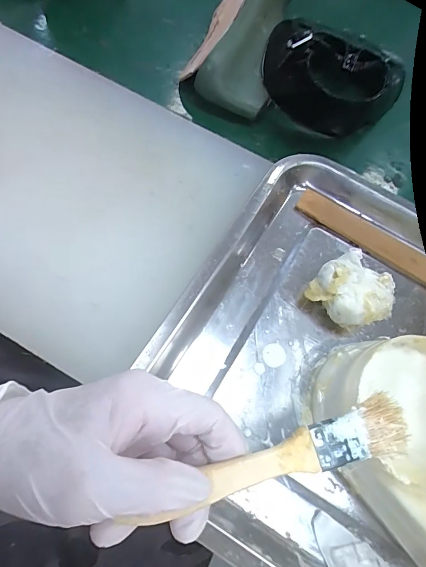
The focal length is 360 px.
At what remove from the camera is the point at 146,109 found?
0.343 m

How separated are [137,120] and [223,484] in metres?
0.305

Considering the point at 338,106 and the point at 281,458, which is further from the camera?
the point at 338,106

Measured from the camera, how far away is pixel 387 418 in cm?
18.1

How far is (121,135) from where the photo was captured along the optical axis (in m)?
0.328

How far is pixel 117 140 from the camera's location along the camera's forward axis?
1.071 ft

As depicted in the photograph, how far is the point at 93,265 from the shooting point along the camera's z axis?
28.4cm

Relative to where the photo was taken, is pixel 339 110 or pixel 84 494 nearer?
pixel 84 494

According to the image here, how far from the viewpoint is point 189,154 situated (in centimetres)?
32.4

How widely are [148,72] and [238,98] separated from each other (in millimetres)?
190

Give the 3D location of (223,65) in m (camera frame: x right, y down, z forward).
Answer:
(0.011, -0.225, 0.372)

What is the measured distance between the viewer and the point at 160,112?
1.121 ft

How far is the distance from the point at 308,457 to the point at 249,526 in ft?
0.238

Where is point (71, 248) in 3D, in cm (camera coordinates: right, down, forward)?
(-11.3, -2.8, 29.0)

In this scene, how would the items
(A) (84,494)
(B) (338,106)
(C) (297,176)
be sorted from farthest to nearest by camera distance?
(B) (338,106)
(C) (297,176)
(A) (84,494)

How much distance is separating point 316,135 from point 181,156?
0.171 metres

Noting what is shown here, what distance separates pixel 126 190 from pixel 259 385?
19.5 centimetres

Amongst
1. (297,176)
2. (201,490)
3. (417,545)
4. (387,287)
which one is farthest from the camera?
(297,176)

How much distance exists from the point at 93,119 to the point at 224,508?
1.074 feet

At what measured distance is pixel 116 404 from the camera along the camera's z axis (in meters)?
0.157

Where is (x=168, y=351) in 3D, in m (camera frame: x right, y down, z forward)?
(-0.030, 0.047, 0.249)

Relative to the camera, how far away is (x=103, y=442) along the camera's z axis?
0.152 meters
